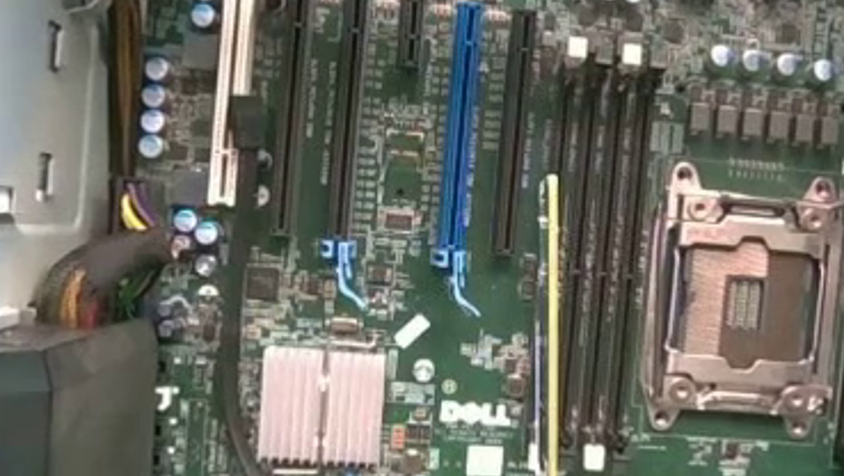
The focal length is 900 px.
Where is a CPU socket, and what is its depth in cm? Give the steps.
Position in the image: (744, 268)
Edge pixels: (734, 411), (749, 194)
Apparent size = √((749 - 734)² + (411 - 194)²) = 218 px
Real size ≈ 8.4 cm
Depth = focal length × real size / apparent size = 900 × 8.4 / 218 = 34.7 cm
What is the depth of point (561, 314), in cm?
33.8
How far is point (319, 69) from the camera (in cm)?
32.8
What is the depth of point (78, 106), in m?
0.286
